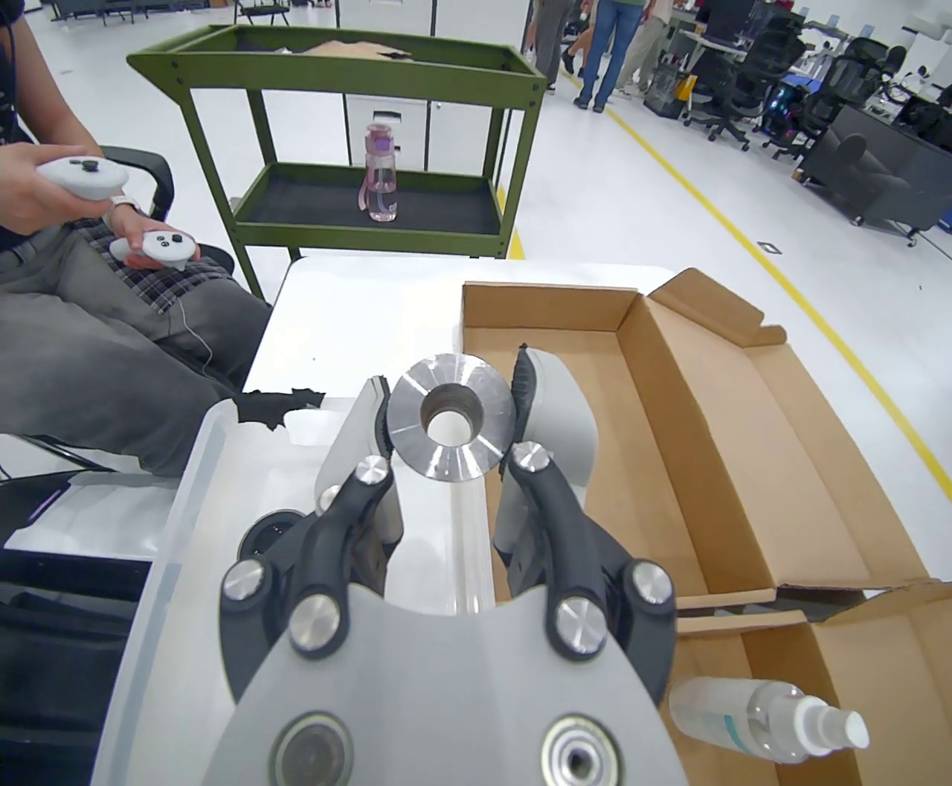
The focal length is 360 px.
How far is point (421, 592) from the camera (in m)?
0.279
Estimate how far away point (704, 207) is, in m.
2.104
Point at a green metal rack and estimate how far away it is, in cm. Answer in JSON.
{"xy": [295, 205], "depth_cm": 95.0}
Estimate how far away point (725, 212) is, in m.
2.093
